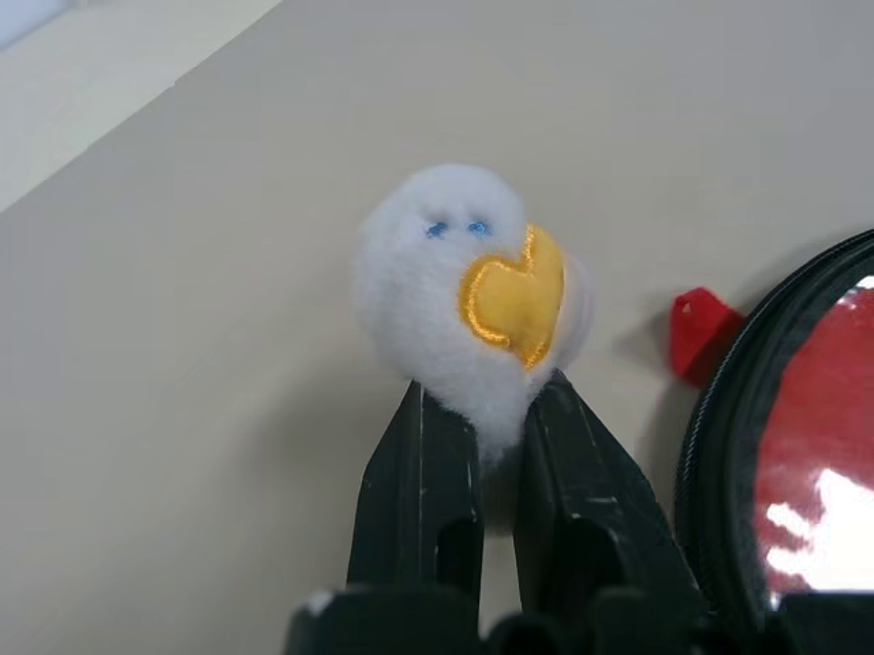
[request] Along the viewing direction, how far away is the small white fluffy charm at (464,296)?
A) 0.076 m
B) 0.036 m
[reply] A
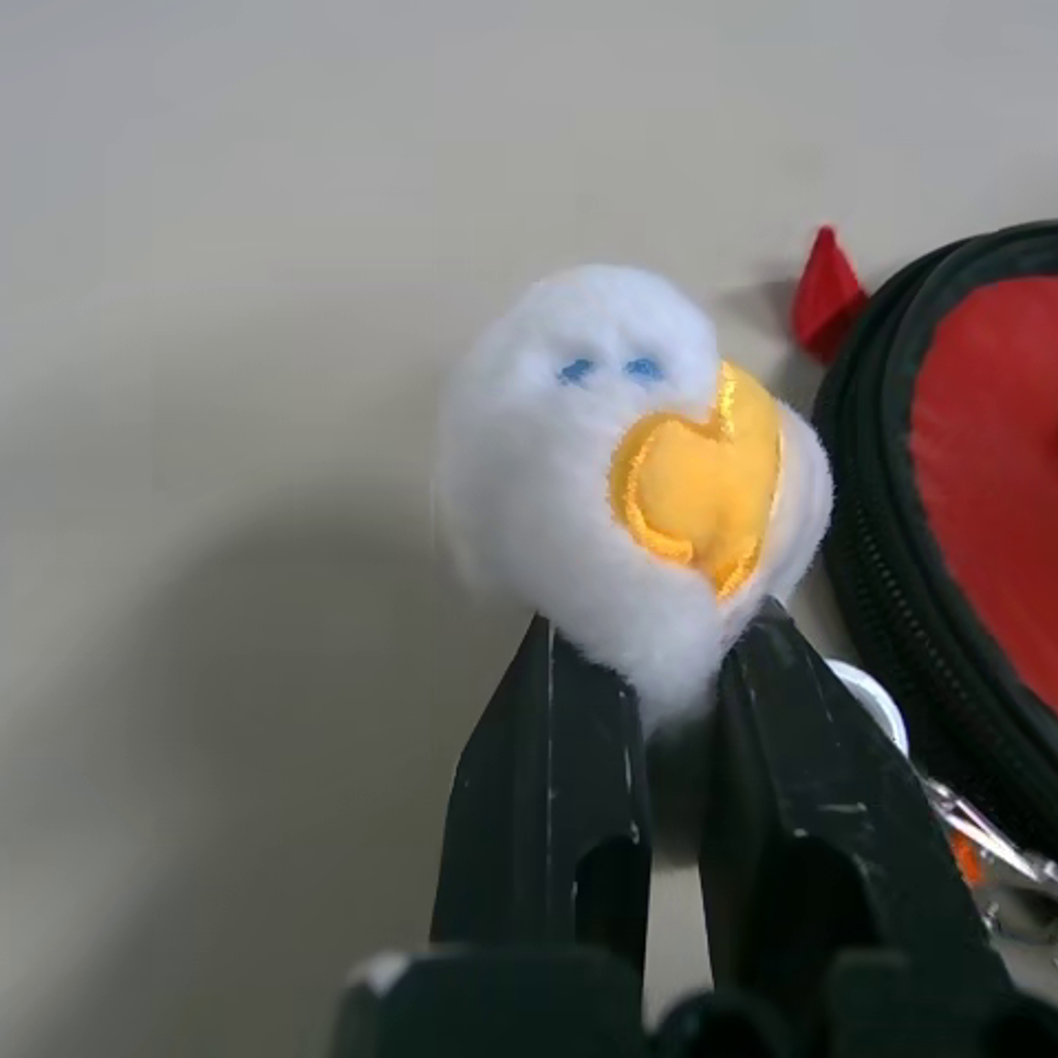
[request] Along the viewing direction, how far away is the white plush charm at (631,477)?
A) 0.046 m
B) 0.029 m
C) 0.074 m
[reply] C
